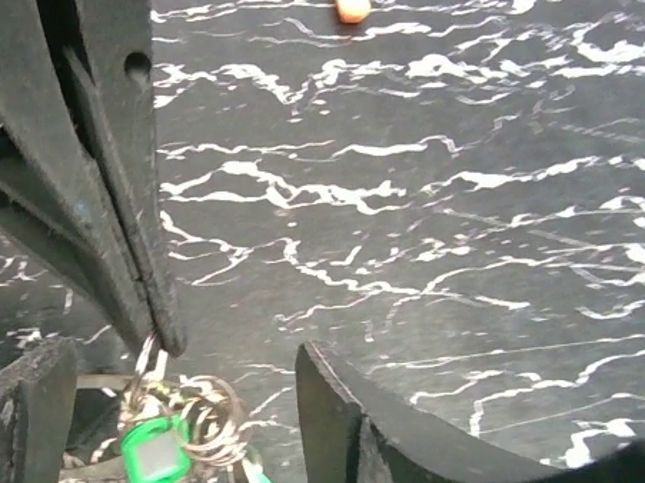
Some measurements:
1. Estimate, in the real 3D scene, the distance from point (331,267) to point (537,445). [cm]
13.9 cm
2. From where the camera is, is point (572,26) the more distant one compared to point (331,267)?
Yes
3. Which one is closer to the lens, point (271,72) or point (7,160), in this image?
Point (7,160)
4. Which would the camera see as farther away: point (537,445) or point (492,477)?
Point (537,445)
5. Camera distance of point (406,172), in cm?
42.8 cm
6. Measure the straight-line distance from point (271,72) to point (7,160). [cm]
32.6 cm
